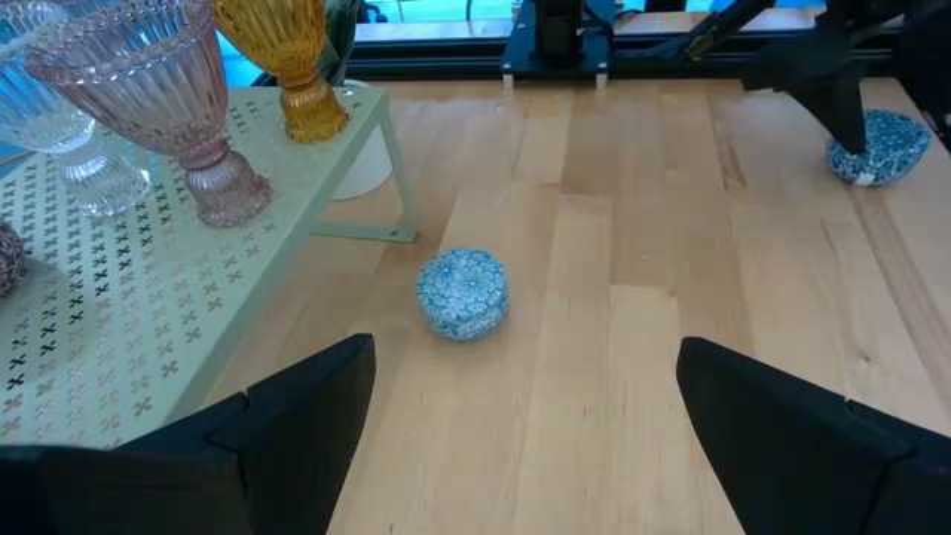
Operator: What move do the gripper fingers need, in their own frame, to reach the pink patterned holder at (130,61)? [cm] Use signs: + is right and down and forward.
Robot: (-13.6, -6.8, +8.9)
Operator: Can you tell how far the blue patterned candle stick holder at (461,281) is from the camera? [cm]
Robot: 32.4
Operator: Where does the blue patterned candle stick holder at (461,281) sit, left or right, with respect to the gripper?
Robot: left
